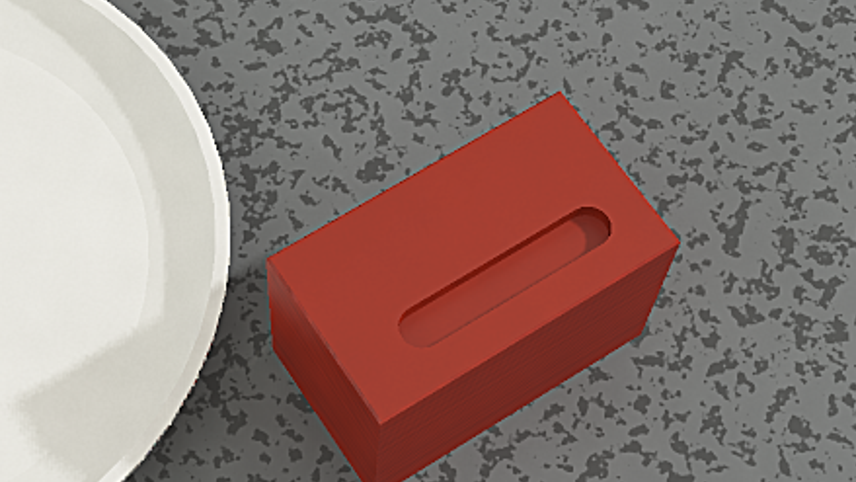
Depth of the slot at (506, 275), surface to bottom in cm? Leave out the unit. 0.3
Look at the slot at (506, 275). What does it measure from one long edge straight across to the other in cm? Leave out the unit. 0.8
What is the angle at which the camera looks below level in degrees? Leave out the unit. 64
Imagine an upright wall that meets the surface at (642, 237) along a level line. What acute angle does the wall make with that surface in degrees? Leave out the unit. 90
